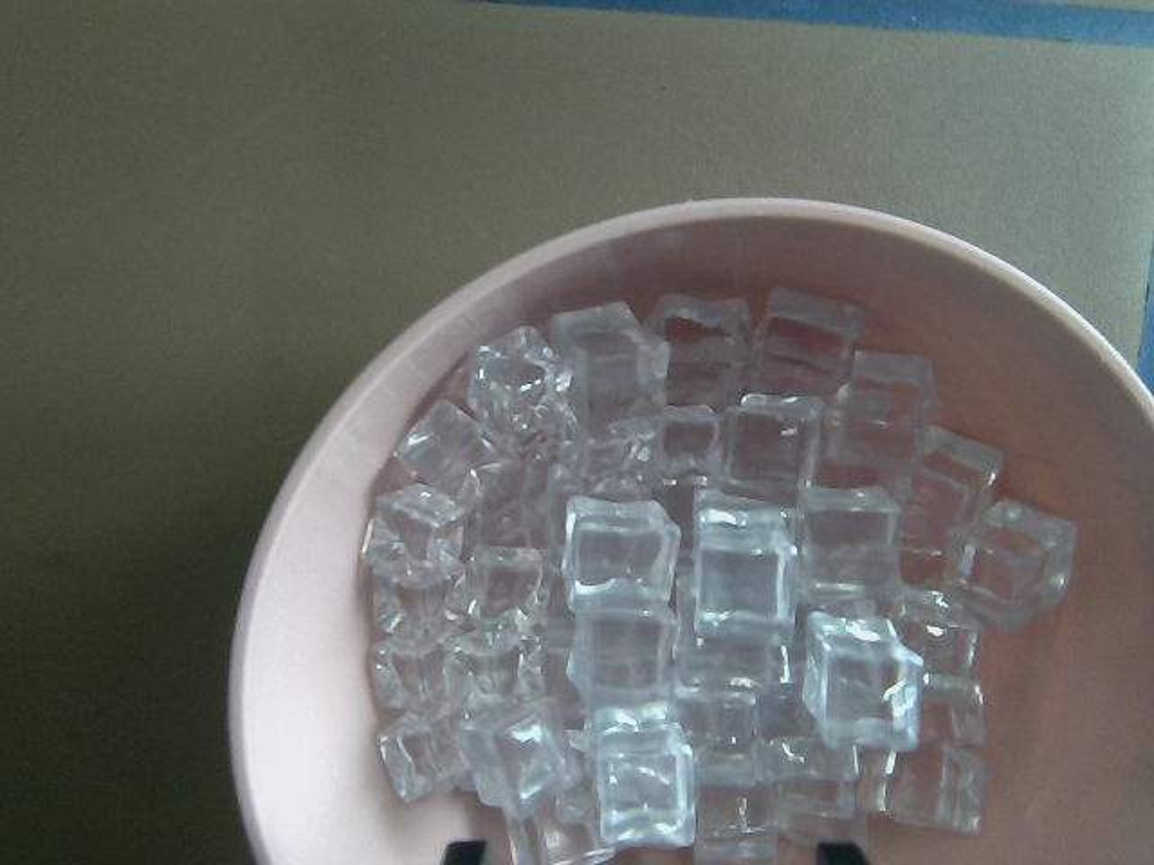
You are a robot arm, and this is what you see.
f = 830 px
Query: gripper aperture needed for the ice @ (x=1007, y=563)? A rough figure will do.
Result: 1 inch
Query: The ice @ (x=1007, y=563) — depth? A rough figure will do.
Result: 8 inches
